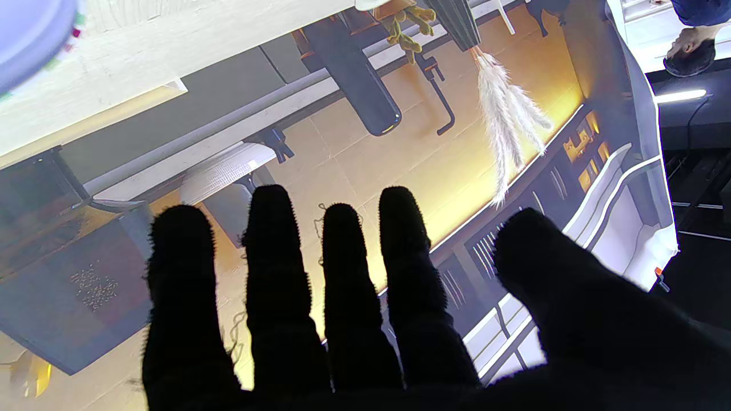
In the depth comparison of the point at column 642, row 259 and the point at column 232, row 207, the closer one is the point at column 232, row 207.
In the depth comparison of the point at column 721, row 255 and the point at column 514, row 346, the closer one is the point at column 514, row 346.
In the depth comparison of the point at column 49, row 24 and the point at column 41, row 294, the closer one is the point at column 49, row 24.
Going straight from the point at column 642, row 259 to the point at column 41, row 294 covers 1455 millimeters.
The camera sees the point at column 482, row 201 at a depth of 681 millimeters.
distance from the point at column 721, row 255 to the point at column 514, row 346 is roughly 3193 millimeters
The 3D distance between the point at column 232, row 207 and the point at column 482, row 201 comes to 505 millimeters.
